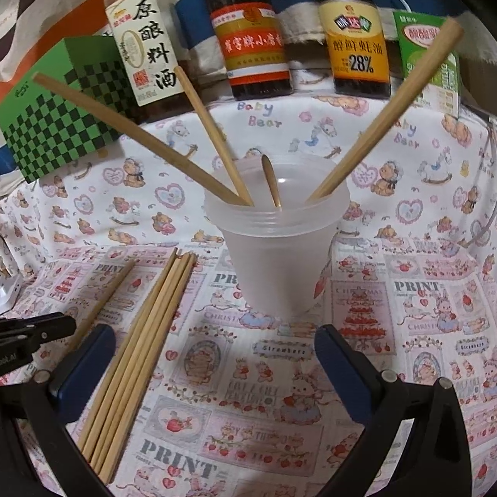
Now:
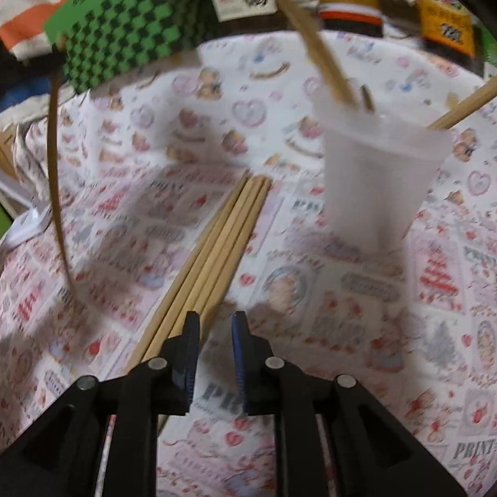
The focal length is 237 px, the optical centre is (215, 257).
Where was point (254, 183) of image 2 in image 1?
[180, 262]
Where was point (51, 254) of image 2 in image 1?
hidden
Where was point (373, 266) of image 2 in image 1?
[286, 328]
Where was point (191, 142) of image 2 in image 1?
[128, 226]
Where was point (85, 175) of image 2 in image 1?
[44, 253]
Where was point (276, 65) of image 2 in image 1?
[185, 149]
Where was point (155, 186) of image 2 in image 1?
[101, 269]
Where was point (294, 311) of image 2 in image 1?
[210, 379]
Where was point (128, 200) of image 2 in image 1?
[79, 282]
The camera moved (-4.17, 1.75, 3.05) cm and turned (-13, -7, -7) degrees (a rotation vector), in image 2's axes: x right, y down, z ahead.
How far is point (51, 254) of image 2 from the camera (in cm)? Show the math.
Match in image 1: hidden, so can't triangulate
Estimated depth ≈ 24.3 cm
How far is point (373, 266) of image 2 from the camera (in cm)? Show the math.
Match in image 1: (286, 328)
Lens distortion: too large to triangulate
Estimated depth ≈ 14.1 cm
